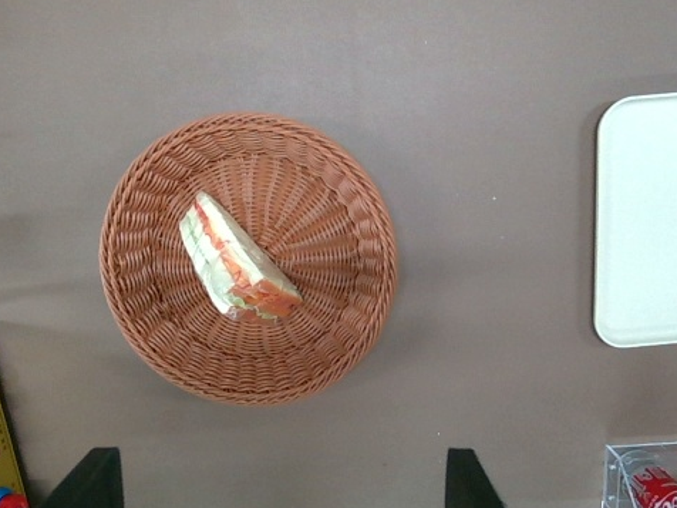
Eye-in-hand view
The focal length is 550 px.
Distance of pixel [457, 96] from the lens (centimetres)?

Approximately 56.8 centimetres.

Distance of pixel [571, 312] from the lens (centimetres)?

Approximately 61.0 centimetres.

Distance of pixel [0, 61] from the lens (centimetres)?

Approximately 55.9 centimetres.

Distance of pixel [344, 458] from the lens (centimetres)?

Approximately 64.0 centimetres.

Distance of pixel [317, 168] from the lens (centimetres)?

Approximately 56.1 centimetres.

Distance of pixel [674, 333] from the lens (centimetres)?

Approximately 61.1 centimetres.

